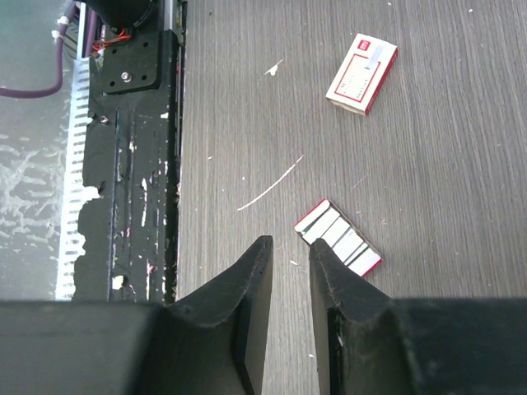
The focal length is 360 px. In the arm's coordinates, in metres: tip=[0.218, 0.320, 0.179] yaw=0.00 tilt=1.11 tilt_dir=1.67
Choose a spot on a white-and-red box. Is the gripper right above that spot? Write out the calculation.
White-and-red box: at (369, 59)
Spot straight below the gripper: (329, 265)
Offset right in the picture ~ 0.042 m
Offset up in the picture ~ 0.181 m
Picture right, in the arm's axes = (cos(yaw), sin(yaw)) = (cos(0.00), sin(0.00)) = (1.000, 0.000)
Picture up, in the arm's axes = (-sin(yaw), cos(yaw)) = (0.000, 1.000)
Move = offset right * picture right + offset up * picture up = 0.042 * (1.000, 0.000) + 0.181 * (0.000, 1.000) = (0.042, 0.181) m
Target = tip + move = (0.218, 0.320) + (0.042, 0.181) = (0.260, 0.501) m
Length of the move = sqrt(0.042**2 + 0.181**2) = 0.186 m
Lined up (within 0.02 m)? 0.186 >= 0.02, so no
